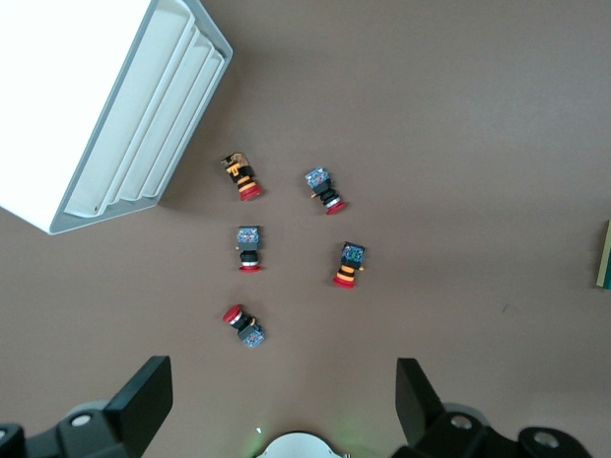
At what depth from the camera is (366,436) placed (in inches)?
29.12

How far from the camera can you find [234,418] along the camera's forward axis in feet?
2.415

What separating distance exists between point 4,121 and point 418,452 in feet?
1.447

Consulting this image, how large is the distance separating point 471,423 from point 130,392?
10.3cm

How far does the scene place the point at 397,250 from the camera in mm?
675

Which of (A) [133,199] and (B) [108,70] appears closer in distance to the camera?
(B) [108,70]

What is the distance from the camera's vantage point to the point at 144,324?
2.308 feet

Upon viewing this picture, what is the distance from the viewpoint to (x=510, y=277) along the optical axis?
68.2cm

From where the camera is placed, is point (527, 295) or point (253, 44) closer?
point (253, 44)

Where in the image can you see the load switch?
[610,256]

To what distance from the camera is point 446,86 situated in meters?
0.626

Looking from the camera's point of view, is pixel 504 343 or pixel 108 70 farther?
pixel 504 343

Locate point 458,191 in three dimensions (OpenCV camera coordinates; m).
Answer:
(0.264, -0.064, 0.656)

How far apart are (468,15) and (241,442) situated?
86.7cm

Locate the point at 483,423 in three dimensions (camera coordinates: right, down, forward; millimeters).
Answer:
(50, 54, 105)

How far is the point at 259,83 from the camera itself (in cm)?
62.8

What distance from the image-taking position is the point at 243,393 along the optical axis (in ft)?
2.384

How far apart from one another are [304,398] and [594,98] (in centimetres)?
73.2
